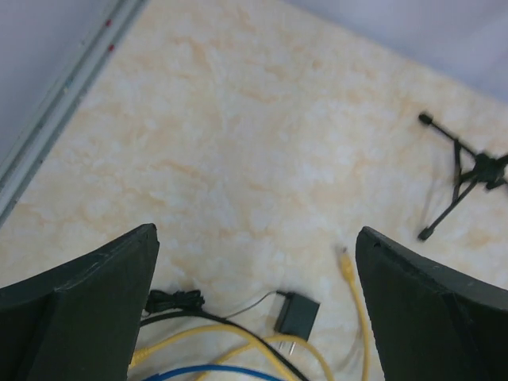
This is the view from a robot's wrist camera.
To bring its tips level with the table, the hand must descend 26.6 cm.
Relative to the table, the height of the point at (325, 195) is 0.0 cm.
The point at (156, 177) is 0.0 cm above the table.
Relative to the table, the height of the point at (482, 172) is 6.5 cm.
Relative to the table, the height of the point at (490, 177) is 7.0 cm.
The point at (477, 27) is 8.7 cm above the table.
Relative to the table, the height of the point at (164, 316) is 1.6 cm.
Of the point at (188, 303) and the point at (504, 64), the point at (504, 64) is higher.
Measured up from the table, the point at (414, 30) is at 4.5 cm.
